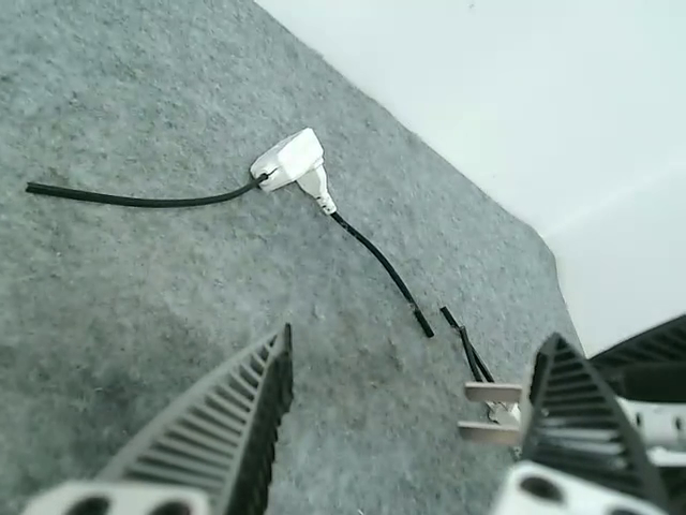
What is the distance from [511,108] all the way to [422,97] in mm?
106

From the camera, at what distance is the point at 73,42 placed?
246mm

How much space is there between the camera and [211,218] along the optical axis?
263 mm

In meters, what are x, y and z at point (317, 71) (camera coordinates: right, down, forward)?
(-0.021, -0.169, 0.438)

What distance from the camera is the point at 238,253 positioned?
26.5 cm

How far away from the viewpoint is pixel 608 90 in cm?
53.2

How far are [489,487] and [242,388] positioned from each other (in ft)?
1.008

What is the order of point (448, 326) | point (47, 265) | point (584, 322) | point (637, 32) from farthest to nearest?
point (584, 322), point (637, 32), point (448, 326), point (47, 265)

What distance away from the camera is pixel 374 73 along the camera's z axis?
485mm

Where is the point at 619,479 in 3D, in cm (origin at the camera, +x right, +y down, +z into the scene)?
(4.1, 3.3, 7.2)

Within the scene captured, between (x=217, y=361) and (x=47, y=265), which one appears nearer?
(x=47, y=265)

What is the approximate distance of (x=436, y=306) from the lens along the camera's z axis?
0.405 metres

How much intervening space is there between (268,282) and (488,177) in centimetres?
44.1

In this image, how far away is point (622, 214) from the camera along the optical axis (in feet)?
2.216

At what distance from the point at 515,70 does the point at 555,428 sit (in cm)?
49.3

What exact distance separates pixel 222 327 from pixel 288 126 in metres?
0.184

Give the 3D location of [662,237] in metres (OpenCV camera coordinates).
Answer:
(0.422, -0.027, 0.634)

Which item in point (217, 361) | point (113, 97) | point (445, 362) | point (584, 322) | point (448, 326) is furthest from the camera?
point (584, 322)

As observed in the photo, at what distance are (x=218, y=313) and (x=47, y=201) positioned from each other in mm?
87

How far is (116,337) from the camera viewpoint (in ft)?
0.640

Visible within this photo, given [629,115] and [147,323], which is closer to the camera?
[147,323]

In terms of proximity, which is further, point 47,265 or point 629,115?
point 629,115

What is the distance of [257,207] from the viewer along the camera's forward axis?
0.964 ft
